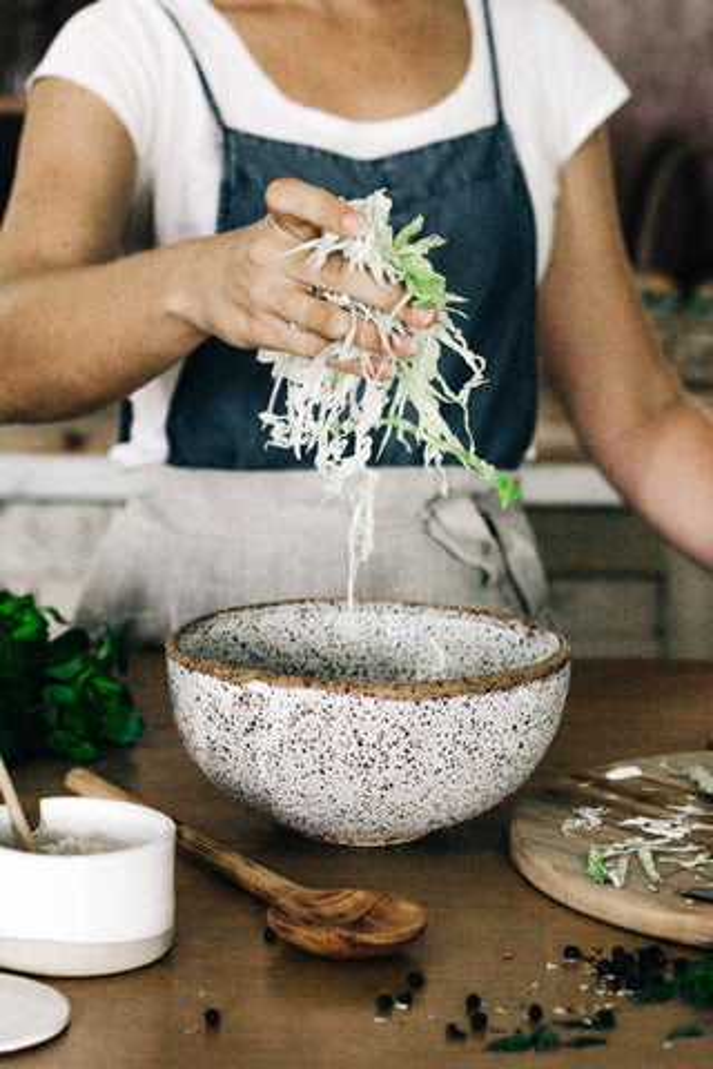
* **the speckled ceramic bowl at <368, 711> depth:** 124 centimeters
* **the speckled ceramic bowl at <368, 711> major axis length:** 25 centimeters
